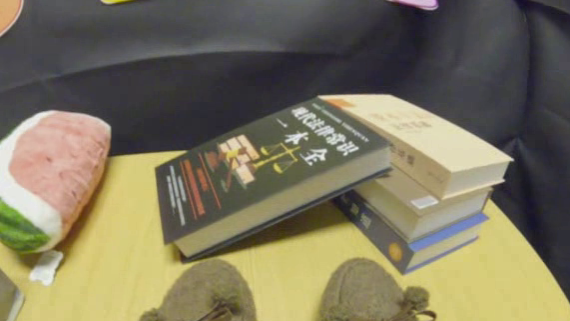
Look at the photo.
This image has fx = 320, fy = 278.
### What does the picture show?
A yellow table holds a black book leaning on a stack of thick books, with a watermelon-like plush to the left and two fuzzy brown objects in front.

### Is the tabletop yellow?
Yes, it's yellow.

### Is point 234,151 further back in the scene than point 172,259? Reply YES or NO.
YES.

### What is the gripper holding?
It doesn't appear to be holding anything.

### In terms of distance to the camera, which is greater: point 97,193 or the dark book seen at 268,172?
Point 97,193.

